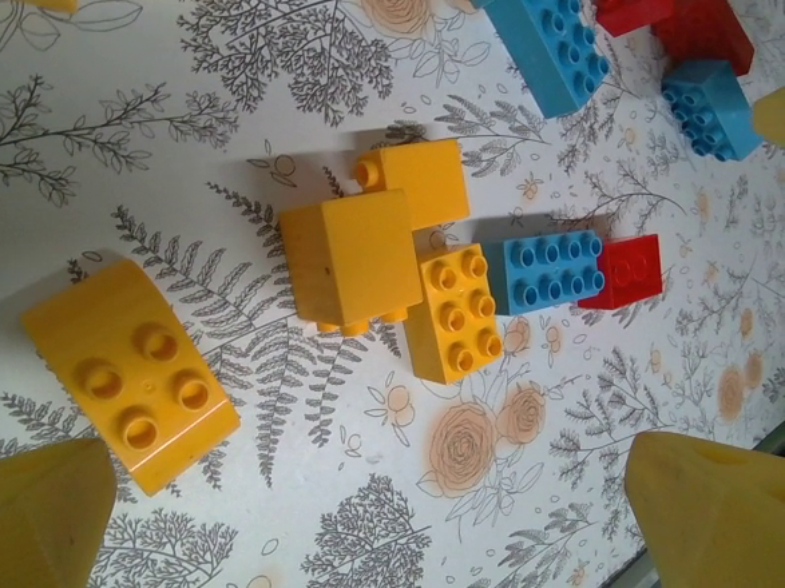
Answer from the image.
If a crop box centered on the blue lego at (x=702, y=92) were slid until it was centered on the blue brick at (x=539, y=27), would it slide left or right?

Left.

If this photo is mirrored horizontally, which side of the blue lego at (x=702, y=92) will the yellow lego at (x=108, y=334) be on, left or right?

Right.

To centre the yellow lego at (x=108, y=334) in view, should the wrist camera pan right or left?

Left.

To push the blue brick at (x=539, y=27) off the nearer of the photo's left and right edges, which side of it do I poke, right or left?

Left.

